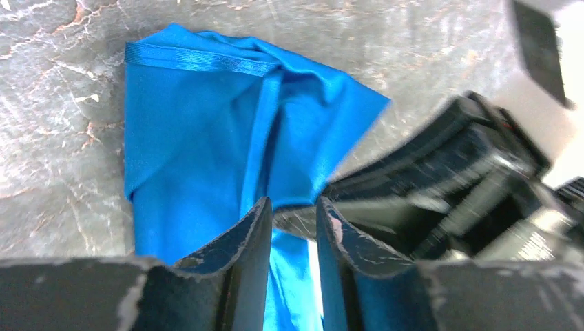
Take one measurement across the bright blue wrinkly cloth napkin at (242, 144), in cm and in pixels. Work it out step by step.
Real size ≈ 12.0 cm
Edges: (125, 144), (354, 144)
Size in the image = 354 - 125 = 229 px
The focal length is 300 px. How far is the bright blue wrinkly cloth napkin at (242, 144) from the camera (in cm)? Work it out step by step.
Distance from the camera = focal length · real size / size in the image = 300 · 12.0 / 229 = 15.7 cm
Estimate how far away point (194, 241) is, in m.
0.179
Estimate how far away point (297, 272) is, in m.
0.204
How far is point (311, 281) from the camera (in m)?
0.210
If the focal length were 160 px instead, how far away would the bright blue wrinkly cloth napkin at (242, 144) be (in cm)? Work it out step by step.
Distance from the camera = focal length · real size / size in the image = 160 · 12.0 / 229 = 8.4 cm
